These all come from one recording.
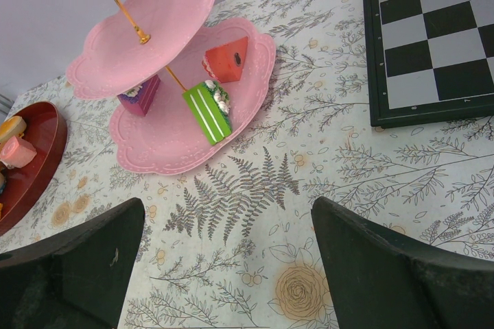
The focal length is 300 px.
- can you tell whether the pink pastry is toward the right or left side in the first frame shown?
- Left.
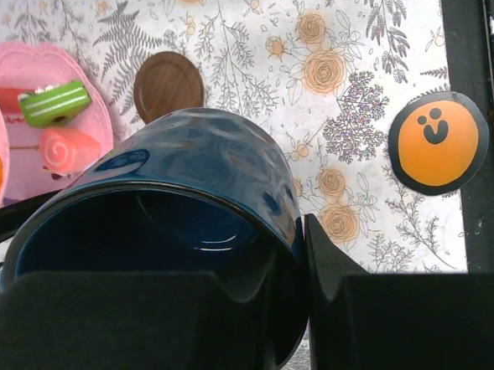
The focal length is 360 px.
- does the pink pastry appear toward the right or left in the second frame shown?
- Left.
